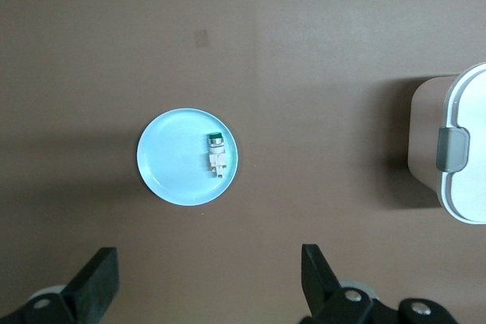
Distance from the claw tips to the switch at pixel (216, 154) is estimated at thirty-nine centimetres.
